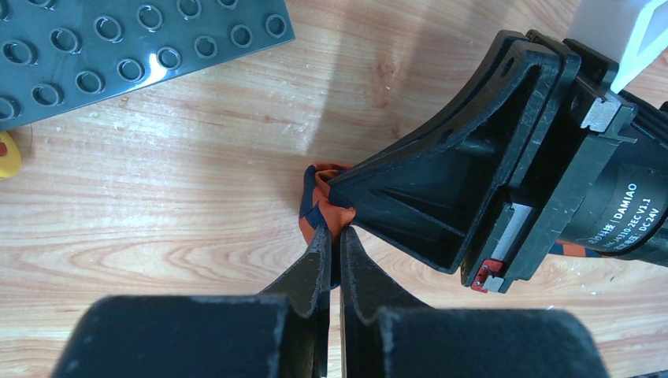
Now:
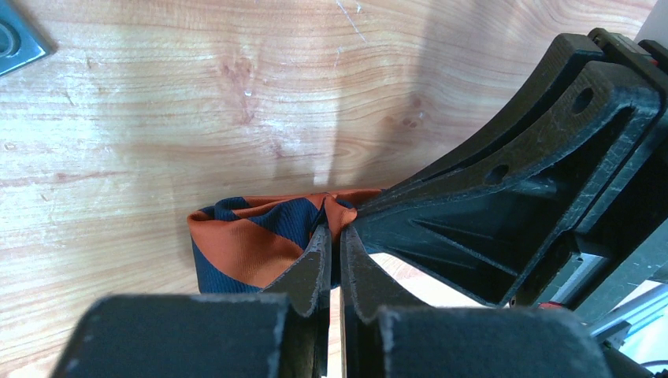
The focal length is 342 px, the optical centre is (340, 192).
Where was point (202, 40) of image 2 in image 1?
[370, 46]
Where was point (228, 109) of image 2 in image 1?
[372, 94]
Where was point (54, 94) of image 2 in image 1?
[282, 65]
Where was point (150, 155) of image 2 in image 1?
[319, 116]
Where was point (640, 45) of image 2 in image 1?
moved
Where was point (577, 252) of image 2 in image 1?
moved
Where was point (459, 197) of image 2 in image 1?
moved
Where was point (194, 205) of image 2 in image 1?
[334, 158]
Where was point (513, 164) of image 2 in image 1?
moved
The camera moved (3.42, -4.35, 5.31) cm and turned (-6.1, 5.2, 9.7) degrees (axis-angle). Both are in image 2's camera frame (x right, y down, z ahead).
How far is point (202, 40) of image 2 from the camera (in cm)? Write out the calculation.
In image 1: (370, 46)
Lens distortion: small
Corrected for the turn = (370, 46) rotated by (6.1, -5.2, -9.7) degrees = (310, 0)
Parallax in x = 310 - 202 = 108 px
Pixels from centre = 310 - 340 = -30 px
Depth = (focal length * move right - pixels from centre * move ahead) / parallax = (342 * 3.42 - (-30) * 5.31) / 108 = (1169.64 - (-159.3)) / 108 = 1328.94 / 108 = 12.3 cm
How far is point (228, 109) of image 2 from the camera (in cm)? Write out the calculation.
In image 1: (372, 94)
Lens distortion: small
Corrected for the turn = (372, 94) rotated by (6.1, -5.2, -9.7) degrees = (321, 52)
Parallax in x = 321 - 228 = 93 px
Pixels from centre = 321 - 340 = -19 px
Depth = (focal length * move right - pixels from centre * move ahead) / parallax = (342 * 3.42 - (-19) * 5.31) / 93 = (1169.64 - (-100.89)) / 93 = 1270.53 / 93 = 13.7 cm
